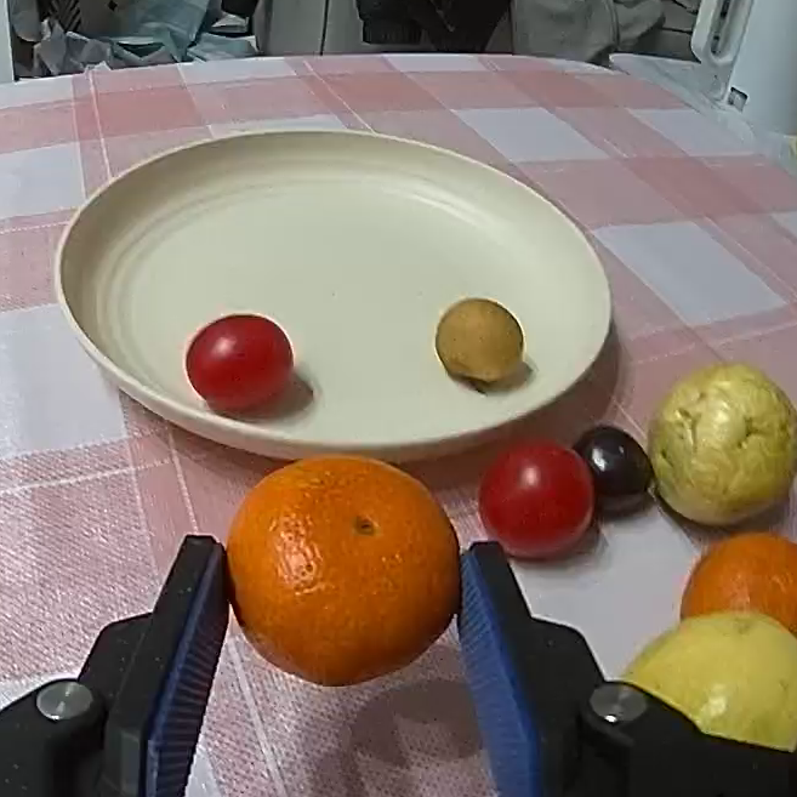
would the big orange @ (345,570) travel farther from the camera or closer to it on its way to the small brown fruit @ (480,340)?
farther
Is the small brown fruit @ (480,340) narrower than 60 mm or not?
yes
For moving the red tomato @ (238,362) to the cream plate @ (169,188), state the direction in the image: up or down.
up
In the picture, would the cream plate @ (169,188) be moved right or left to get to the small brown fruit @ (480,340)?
right
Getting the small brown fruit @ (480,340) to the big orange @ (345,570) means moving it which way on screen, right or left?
left
